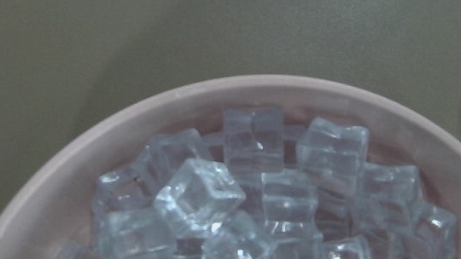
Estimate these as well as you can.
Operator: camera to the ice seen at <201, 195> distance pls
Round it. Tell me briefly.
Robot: From where the picture was taken, the ice seen at <201, 195> is about 15cm away.
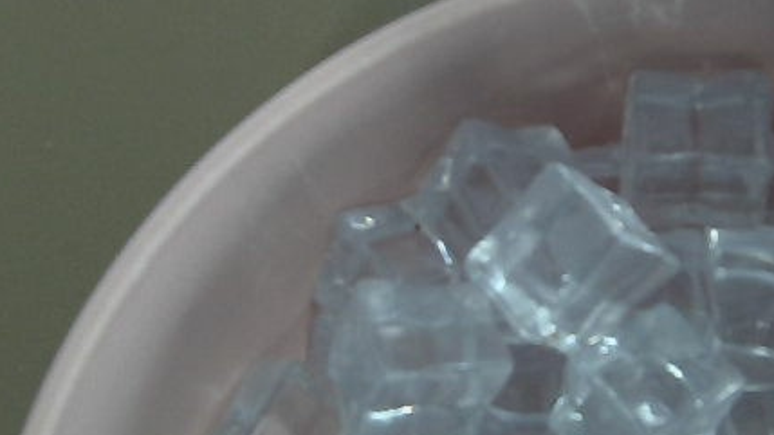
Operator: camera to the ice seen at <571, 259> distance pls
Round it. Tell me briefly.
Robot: From where the picture was taken, the ice seen at <571, 259> is about 14cm away.
